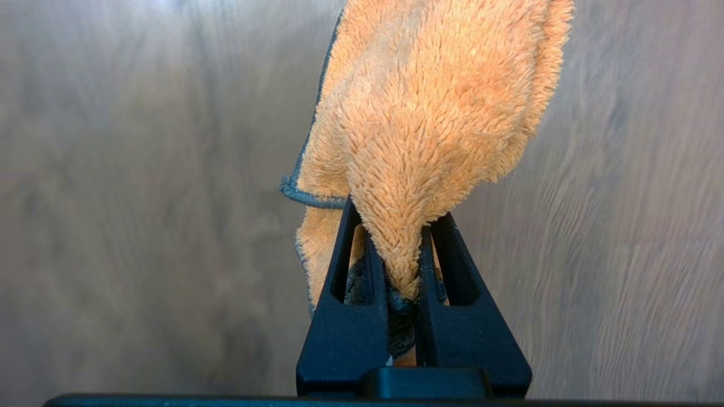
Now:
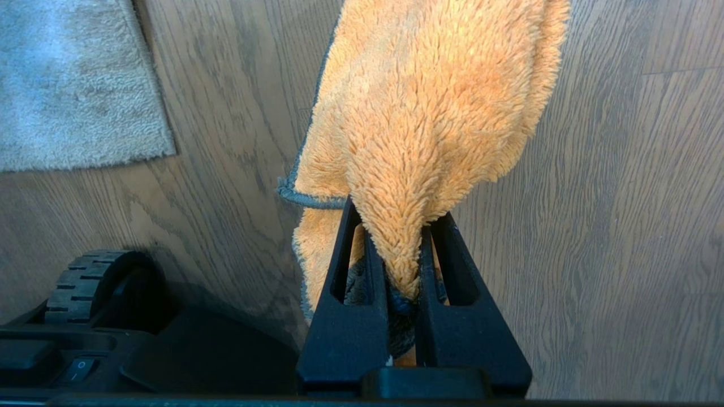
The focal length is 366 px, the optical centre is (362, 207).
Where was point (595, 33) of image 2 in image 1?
[563, 209]
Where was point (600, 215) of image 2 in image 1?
[579, 369]
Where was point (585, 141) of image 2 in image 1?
[559, 302]
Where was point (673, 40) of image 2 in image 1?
[634, 215]
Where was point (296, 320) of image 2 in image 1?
out of view
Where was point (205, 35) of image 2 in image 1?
[175, 201]
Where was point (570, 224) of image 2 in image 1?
[549, 378]
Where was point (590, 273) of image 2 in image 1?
out of view
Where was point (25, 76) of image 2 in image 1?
out of view
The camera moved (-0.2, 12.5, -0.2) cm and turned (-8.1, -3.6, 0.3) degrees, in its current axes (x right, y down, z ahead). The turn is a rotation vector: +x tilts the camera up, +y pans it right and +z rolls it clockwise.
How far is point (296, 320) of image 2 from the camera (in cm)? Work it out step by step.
Same point in image 1: out of view, so can't triangulate
Depth by eye ≈ 55.5 cm
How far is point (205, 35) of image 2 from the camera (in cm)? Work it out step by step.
Same point in image 1: (175, 201)
Lens distortion: small
Corrected for the turn = (175, 201) rotated by (8.1, 3.6, -0.3) degrees = (201, 151)
Shift in y = 151 - 35 = 116 px
Pixels from centre = 151 - 207 = -56 px
Depth = (focal length * move down - pixels from centre * move ahead) / shift = (366 * 12.5 - (-56) * (-0.2)) / 116 = (4575 - 11.2) / 116 = 4563.8 / 116 = 39.3 cm
